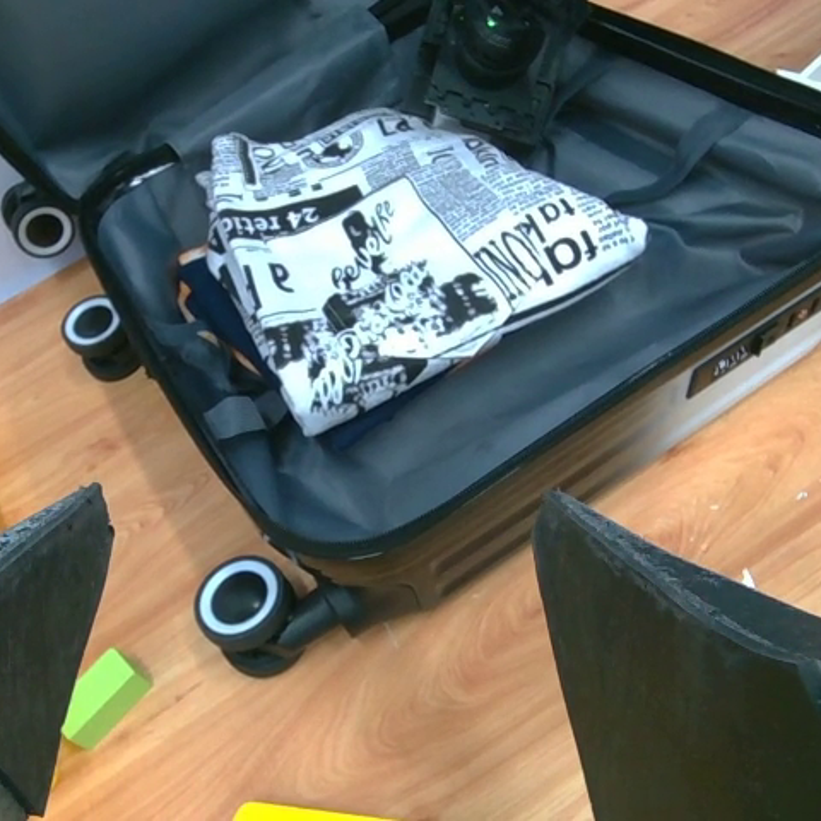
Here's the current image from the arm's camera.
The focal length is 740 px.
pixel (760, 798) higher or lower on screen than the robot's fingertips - lower
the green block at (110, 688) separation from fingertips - 13.2 in
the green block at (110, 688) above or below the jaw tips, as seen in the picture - below
